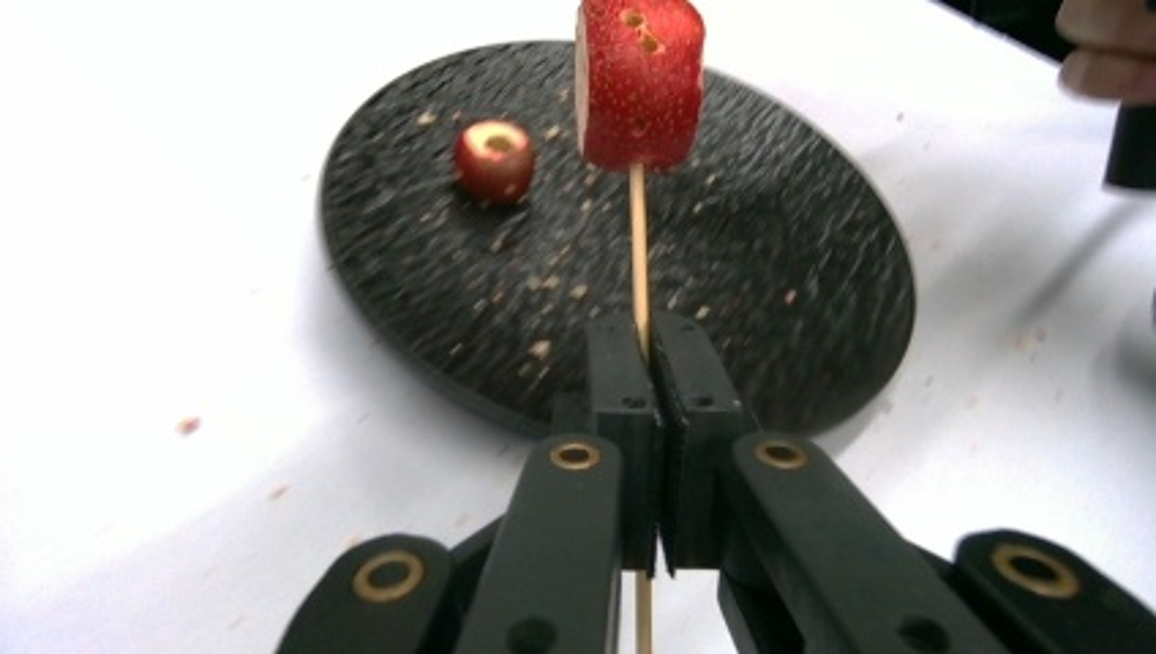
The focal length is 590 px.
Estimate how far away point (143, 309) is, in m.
0.176
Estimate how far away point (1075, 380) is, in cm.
22.3
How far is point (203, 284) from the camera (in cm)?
18.5
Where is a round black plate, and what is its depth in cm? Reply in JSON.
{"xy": [478, 284], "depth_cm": 18.6}
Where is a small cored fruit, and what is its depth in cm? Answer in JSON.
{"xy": [494, 156], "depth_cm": 20.2}
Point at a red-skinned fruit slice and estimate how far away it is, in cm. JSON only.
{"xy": [639, 34], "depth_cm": 7.8}
